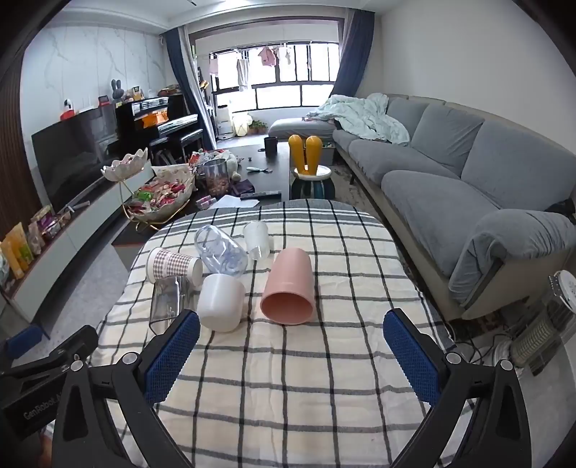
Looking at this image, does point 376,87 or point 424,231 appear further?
point 376,87

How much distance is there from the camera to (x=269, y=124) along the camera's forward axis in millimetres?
4241

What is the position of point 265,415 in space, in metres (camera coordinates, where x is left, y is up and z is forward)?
(0.031, -0.200, 0.207)

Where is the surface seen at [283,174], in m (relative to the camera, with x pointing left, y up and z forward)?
(0.037, 0.353, 1.032)

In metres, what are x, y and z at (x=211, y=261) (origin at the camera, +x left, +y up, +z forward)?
(0.145, -0.025, 0.382)

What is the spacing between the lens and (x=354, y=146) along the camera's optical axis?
1.520 metres

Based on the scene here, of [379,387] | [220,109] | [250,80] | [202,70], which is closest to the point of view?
[379,387]

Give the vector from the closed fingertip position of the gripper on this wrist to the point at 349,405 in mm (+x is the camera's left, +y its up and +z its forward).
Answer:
(-69, -154, 83)

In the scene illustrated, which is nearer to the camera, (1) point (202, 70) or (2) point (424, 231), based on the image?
(2) point (424, 231)

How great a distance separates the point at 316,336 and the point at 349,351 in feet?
0.171

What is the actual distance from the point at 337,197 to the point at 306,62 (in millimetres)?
3768

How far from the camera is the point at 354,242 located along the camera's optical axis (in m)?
0.451

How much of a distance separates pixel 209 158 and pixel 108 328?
3.437 ft

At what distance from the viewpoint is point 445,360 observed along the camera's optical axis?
5.8 cm

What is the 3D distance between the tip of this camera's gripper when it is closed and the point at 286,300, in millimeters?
198

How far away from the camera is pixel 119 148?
1788 mm

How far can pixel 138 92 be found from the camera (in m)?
1.606

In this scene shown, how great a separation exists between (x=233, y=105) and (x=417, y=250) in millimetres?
4700

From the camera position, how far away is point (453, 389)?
0.044 metres

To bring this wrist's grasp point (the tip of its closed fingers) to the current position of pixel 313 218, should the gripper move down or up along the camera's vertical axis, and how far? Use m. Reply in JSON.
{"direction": "up", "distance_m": 0.106}

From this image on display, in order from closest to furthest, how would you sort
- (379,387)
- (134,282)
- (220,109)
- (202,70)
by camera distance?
1. (379,387)
2. (134,282)
3. (202,70)
4. (220,109)

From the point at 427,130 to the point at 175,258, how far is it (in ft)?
6.306

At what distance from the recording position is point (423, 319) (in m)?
0.294

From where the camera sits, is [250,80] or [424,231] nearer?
[424,231]

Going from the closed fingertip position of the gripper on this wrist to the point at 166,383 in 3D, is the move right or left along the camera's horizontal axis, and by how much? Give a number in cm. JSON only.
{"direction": "left", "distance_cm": 5.0}

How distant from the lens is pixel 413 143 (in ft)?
5.097

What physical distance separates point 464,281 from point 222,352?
2.070 feet
